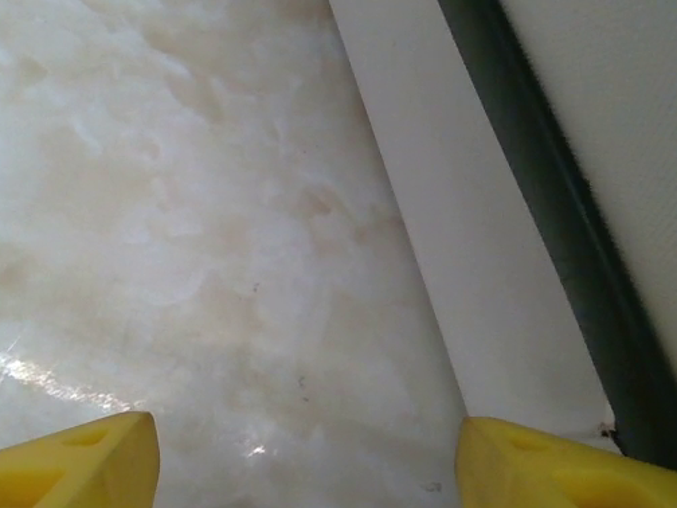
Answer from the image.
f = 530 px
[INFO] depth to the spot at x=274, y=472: 17 centimeters
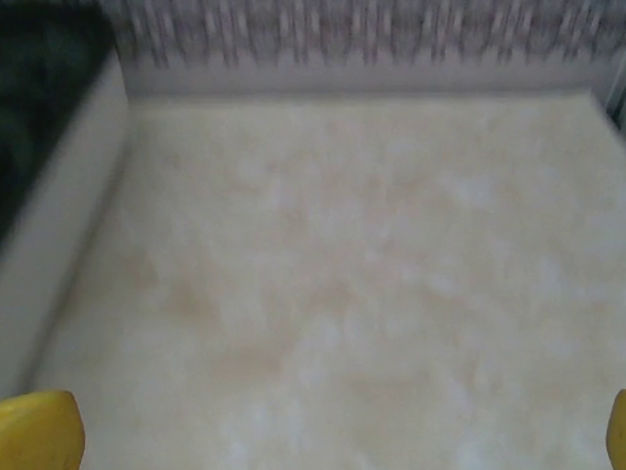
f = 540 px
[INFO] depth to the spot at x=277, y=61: 46 centimeters
